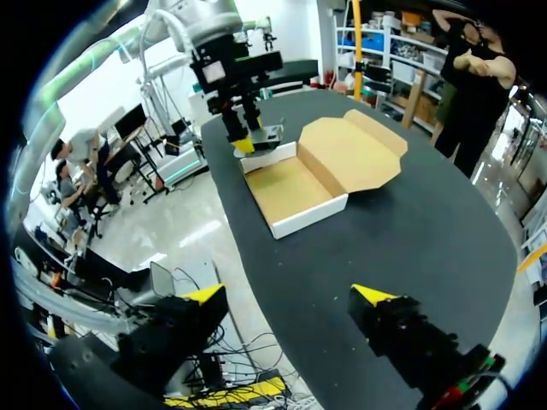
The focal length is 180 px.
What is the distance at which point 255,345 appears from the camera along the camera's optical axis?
2.543 feet

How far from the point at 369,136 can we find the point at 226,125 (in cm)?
29.9

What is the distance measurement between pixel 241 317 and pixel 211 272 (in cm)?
31.7

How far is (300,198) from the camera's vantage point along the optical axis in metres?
0.350

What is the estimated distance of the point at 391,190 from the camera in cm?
34.2

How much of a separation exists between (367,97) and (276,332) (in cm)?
304.8

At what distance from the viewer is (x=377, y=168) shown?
0.293 meters

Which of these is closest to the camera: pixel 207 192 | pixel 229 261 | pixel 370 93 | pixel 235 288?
pixel 235 288

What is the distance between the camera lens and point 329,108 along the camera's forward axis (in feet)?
2.000

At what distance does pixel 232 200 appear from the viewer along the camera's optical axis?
1.225 feet

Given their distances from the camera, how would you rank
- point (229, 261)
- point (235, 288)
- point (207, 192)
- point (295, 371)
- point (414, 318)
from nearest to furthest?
point (414, 318), point (295, 371), point (235, 288), point (229, 261), point (207, 192)

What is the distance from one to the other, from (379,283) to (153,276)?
1052 millimetres

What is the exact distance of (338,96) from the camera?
0.705 m

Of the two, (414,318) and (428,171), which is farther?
(428,171)

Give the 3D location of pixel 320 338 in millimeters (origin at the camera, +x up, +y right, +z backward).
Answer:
(-169, 50, -209)

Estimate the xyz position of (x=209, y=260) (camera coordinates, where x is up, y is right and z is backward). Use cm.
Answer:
(-26.1, -47.1, -102.3)

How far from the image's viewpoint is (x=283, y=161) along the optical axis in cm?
42.1

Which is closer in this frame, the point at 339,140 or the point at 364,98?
the point at 339,140

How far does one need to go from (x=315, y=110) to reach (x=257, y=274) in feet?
2.070

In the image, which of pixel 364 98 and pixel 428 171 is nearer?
pixel 428 171

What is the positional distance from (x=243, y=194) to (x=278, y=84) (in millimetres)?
1301

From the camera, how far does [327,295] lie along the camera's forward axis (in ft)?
0.803

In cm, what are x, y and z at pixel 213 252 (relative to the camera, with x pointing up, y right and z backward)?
(-23.2, -50.2, -115.7)
